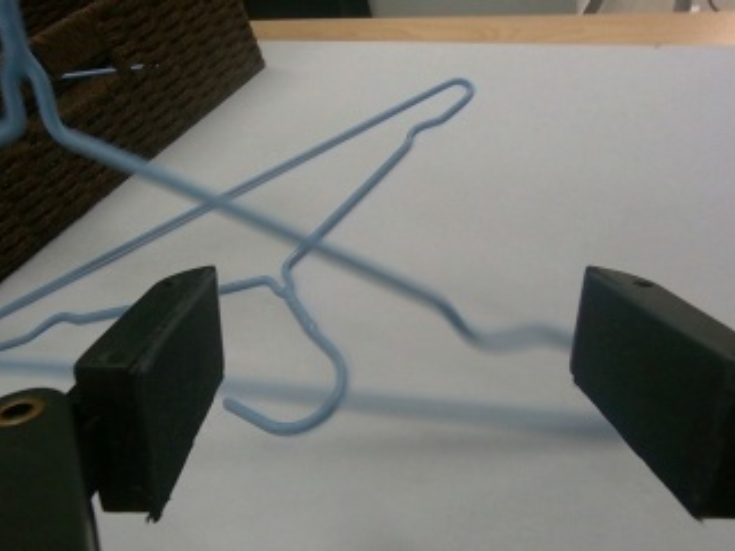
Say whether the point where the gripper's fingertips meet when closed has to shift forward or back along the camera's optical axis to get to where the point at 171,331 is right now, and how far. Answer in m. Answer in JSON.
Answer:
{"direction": "back", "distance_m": 0.039}

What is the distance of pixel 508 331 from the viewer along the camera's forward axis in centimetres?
23.0

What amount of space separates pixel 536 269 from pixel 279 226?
159mm

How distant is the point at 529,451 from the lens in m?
0.19

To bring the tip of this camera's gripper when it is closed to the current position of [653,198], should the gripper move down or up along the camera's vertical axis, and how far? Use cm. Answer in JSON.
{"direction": "up", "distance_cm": 4.7}

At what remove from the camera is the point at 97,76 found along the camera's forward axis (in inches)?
14.96

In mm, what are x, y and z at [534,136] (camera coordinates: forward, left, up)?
(323, -106, 89)

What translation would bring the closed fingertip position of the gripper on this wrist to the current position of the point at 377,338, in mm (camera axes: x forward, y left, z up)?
(132, 0, -24)

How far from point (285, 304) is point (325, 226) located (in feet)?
0.19

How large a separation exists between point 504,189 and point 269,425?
186mm

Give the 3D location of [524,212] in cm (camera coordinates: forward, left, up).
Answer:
(27.9, -8.7, 3.5)

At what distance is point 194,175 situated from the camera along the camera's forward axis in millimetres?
391

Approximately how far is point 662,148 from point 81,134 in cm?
39.9

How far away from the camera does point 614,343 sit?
90 millimetres

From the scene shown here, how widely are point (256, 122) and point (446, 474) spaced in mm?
338

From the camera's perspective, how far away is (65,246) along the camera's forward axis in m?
0.37

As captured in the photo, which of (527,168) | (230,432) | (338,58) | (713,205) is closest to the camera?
(230,432)

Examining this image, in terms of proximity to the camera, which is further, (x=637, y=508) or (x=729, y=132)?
(x=729, y=132)

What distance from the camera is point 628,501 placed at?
174 mm

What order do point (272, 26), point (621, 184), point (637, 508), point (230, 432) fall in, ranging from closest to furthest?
point (637, 508) → point (230, 432) → point (621, 184) → point (272, 26)

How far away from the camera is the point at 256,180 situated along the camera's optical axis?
1.190ft

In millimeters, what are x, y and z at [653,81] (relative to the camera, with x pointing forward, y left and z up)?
(333, -188, 128)

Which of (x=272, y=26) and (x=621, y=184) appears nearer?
(x=621, y=184)

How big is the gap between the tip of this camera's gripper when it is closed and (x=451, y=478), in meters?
0.11

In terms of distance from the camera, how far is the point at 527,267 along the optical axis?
25.3 centimetres

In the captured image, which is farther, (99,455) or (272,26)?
(272,26)

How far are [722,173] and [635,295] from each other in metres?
0.23
